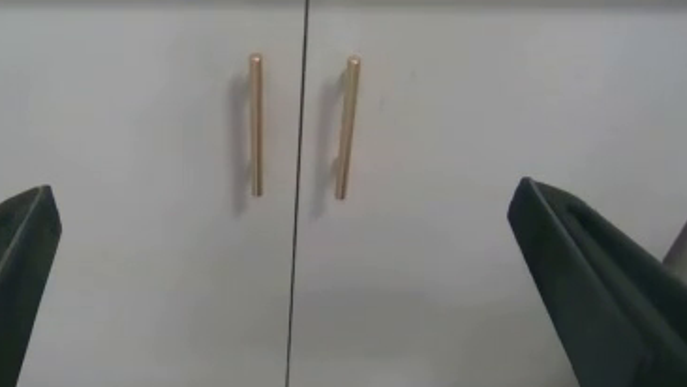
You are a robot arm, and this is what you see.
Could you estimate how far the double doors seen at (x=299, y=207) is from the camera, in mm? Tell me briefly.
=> Its depth is about 624 mm.
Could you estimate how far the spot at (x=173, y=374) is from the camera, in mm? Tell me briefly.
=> Its depth is about 802 mm.
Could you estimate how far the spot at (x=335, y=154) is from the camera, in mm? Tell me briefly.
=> Its depth is about 585 mm.
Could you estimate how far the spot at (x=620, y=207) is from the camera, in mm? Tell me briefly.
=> Its depth is about 644 mm.
